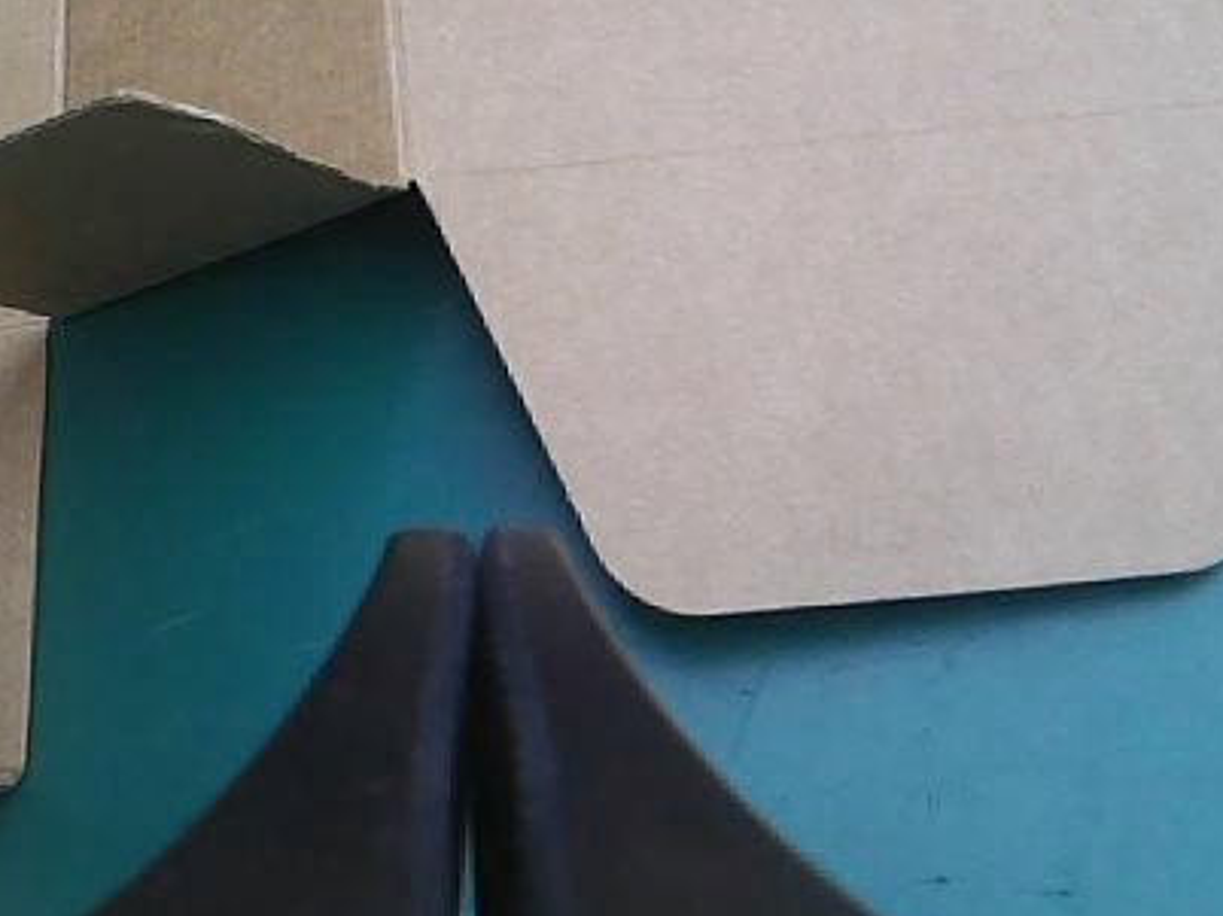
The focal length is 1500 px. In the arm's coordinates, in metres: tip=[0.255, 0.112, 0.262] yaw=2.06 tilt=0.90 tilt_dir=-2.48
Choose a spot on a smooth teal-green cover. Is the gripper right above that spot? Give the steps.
Smooth teal-green cover: at (1139, 798)
Going straight down, the gripper lands at: (663, 899)
Gap right in the image ≈ 0.085 m
Gap up in the image ≈ 0.016 m
Image right, in the arm's axes = (cos(yaw), sin(yaw)) = (cos(2.06), sin(2.06)) = (-0.470, 0.883)
Image up, in the arm's axes = (-sin(yaw), cos(yaw)) = (-0.883, -0.470)
Move = gap right * image right + gap up * image up = 0.085 * (-0.470, 0.883) + 0.016 * (-0.883, -0.470) = (-0.054, 0.068) m
Goal = tip + move = (0.255, 0.112) + (-0.054, 0.068) = (0.201, 0.180) m
Distance to move = sqrt((-0.054)^2 + 0.068^2) = 0.087 m
Lined up (within 0.02 m)? 0.087 >= 0.02, so no
